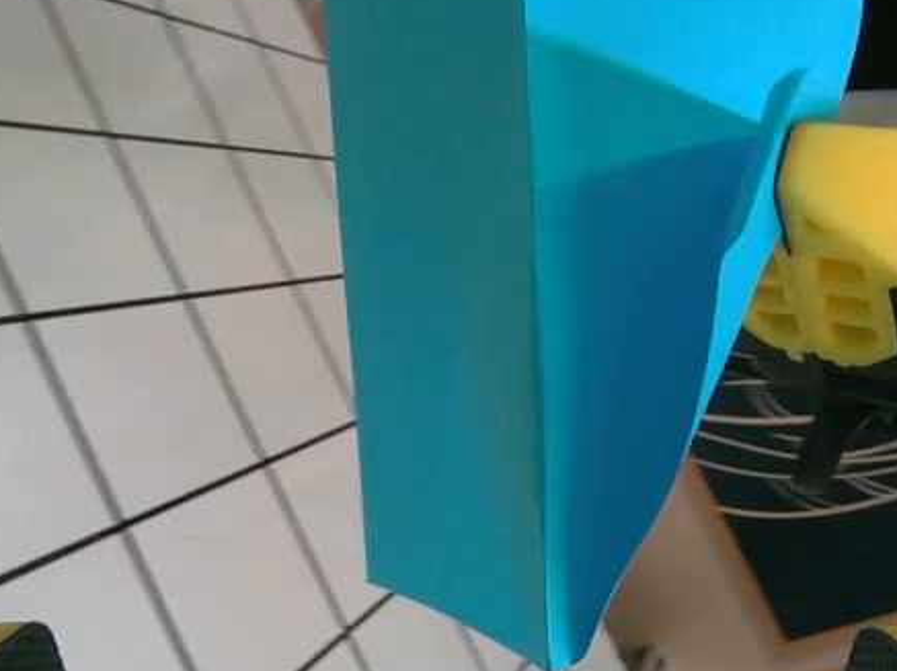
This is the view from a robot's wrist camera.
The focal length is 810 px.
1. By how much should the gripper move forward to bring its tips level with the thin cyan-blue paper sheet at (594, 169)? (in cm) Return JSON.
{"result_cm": 5.5}
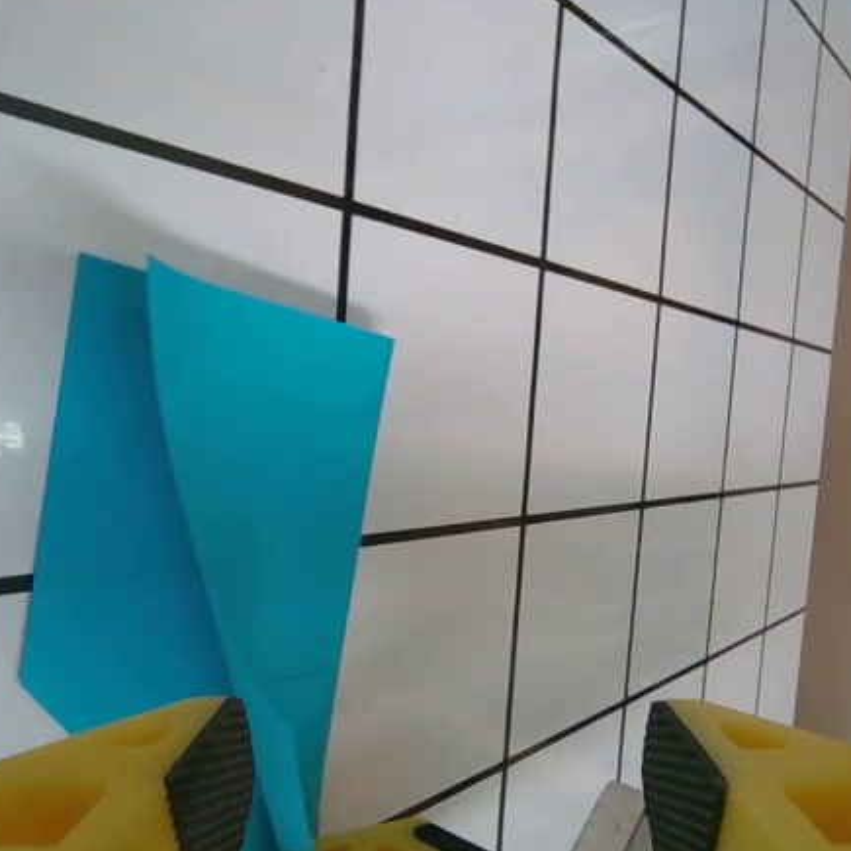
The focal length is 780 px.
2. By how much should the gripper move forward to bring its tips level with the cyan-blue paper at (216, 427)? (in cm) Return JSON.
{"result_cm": 11.0}
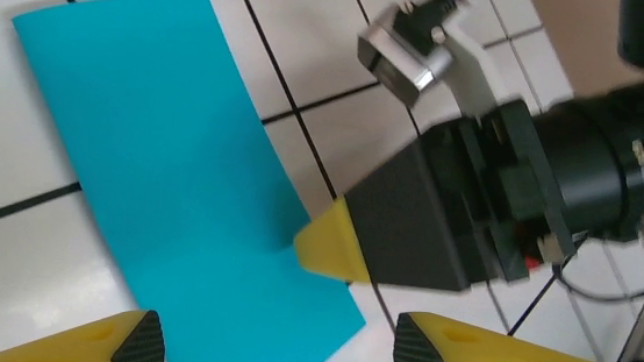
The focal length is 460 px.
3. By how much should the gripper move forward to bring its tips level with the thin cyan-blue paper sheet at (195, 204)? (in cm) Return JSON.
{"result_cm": 11.6}
